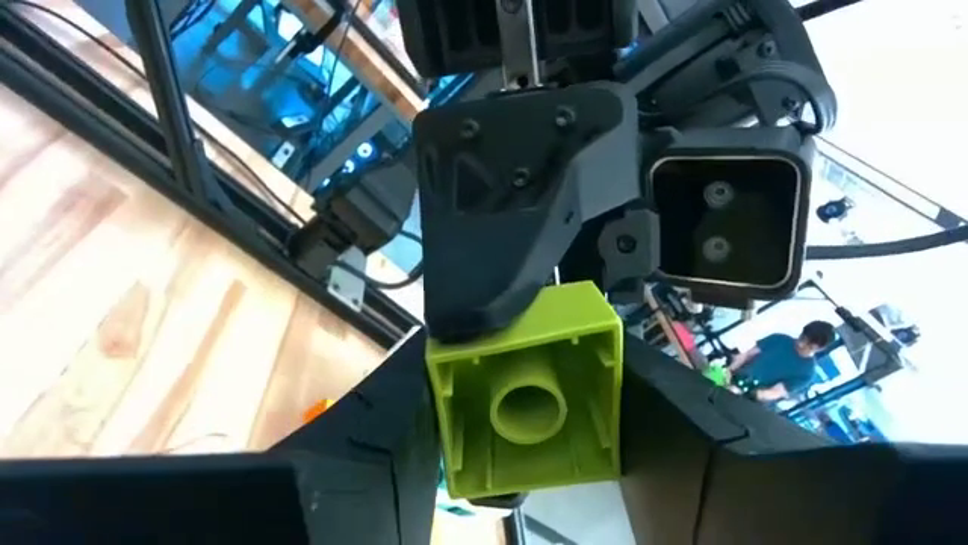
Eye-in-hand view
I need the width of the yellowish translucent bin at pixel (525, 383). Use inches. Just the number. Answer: 1.3
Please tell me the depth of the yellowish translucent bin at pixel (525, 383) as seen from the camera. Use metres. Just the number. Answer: 0.084
